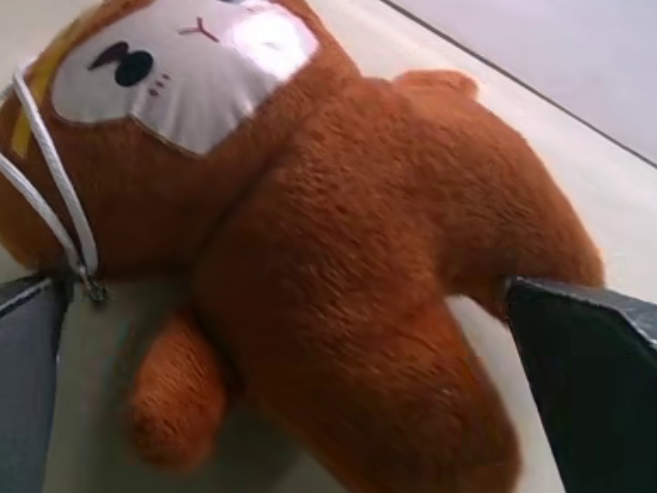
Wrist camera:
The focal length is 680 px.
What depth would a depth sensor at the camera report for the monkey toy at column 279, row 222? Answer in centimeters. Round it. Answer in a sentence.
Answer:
Measured from the camera, the monkey toy at column 279, row 222 is 10 centimetres away.
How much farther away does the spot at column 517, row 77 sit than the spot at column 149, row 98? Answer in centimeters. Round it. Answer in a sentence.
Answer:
How much farther the spot at column 517, row 77 is than the spot at column 149, row 98 from the camera: 7 centimetres.
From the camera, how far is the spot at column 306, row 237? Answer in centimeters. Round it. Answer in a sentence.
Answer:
The range from the camera to the spot at column 306, row 237 is 10 centimetres.
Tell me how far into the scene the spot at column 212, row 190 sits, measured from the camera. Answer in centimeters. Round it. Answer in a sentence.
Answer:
In this image, the depth of the spot at column 212, row 190 is roughly 11 centimetres.
